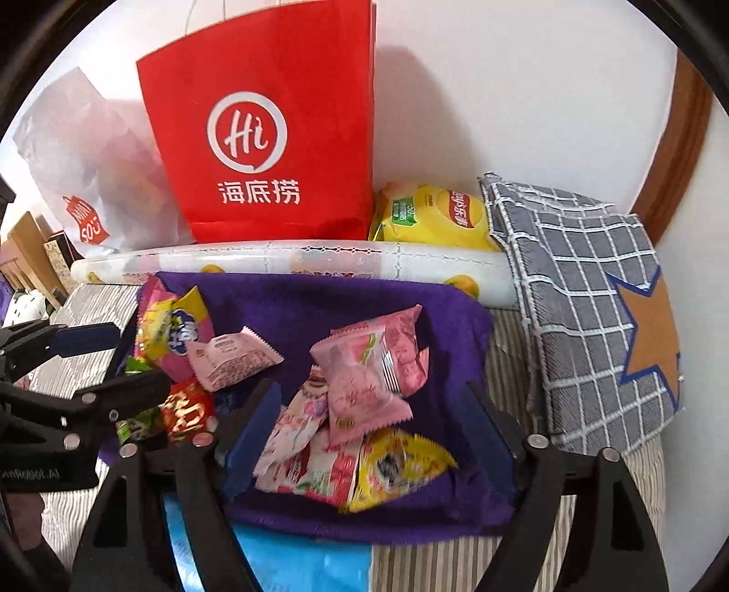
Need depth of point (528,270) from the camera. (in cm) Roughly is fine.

Roughly 20 cm.

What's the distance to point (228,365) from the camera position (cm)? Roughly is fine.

I'd estimate 19 cm.

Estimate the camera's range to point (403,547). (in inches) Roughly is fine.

Its depth is about 6 in.

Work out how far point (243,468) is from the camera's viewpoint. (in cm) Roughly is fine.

Close to 7 cm.

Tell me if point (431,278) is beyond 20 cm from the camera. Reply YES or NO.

YES

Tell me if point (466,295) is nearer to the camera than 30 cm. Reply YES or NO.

YES

